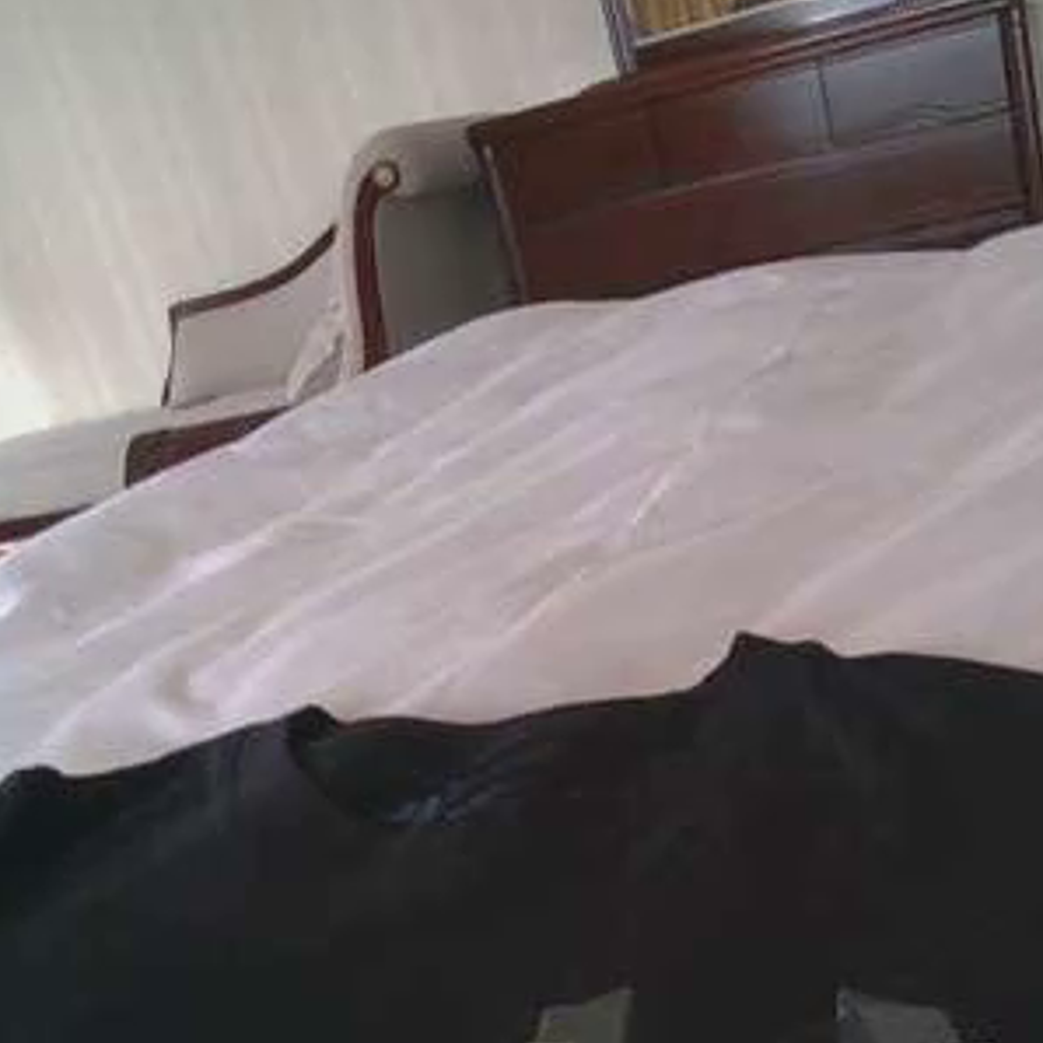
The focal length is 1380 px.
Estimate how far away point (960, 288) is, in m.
1.009
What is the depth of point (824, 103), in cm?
268.1
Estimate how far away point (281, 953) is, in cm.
34.4
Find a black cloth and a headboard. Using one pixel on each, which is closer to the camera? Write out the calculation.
Black cloth: at (215, 939), depth ≈ 35.3 cm
Headboard: at (883, 127), depth ≈ 267.5 cm
Compare the depths: 35.3 < 267.5
Closer to the camera: black cloth
